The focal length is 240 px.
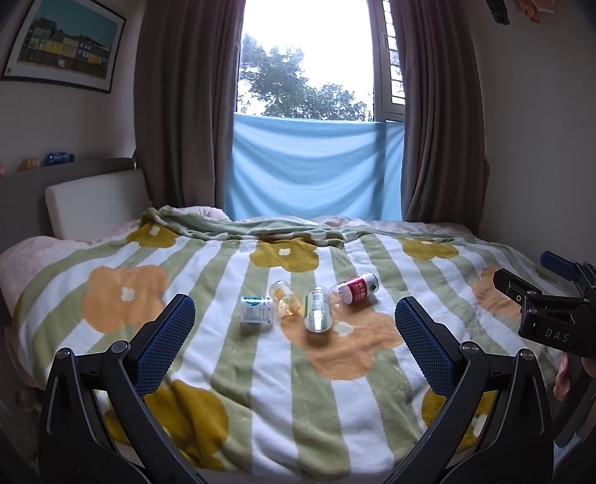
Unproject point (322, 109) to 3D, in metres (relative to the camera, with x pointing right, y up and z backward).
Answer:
(0.149, 0.785, -1.264)

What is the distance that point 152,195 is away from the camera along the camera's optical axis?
1155mm

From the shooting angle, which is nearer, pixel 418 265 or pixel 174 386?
pixel 174 386

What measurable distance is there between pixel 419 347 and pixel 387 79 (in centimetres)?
159.8

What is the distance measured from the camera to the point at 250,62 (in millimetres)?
1125

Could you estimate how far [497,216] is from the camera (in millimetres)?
1046

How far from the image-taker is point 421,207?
1.243 meters

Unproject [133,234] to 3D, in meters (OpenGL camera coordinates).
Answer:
(-0.640, 0.020, -0.773)

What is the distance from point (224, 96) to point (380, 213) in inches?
45.40

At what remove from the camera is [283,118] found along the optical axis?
1.244m

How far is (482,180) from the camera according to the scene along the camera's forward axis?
1.108 meters

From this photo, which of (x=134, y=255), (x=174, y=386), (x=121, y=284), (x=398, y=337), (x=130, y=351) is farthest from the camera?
(x=134, y=255)

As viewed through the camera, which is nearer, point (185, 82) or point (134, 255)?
point (134, 255)

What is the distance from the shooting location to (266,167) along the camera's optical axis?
133.6 cm

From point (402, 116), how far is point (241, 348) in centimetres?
149.0

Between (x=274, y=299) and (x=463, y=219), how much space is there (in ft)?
4.438

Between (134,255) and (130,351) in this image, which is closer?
(130,351)

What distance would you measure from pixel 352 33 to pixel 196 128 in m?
1.168

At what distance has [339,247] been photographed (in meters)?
0.915

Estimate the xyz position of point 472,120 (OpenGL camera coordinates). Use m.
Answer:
(1.090, 0.732, -1.039)

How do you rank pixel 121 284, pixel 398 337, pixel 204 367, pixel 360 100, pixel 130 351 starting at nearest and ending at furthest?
pixel 130 351, pixel 204 367, pixel 398 337, pixel 121 284, pixel 360 100

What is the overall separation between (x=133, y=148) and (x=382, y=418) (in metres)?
1.613

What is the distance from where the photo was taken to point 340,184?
1.379 meters
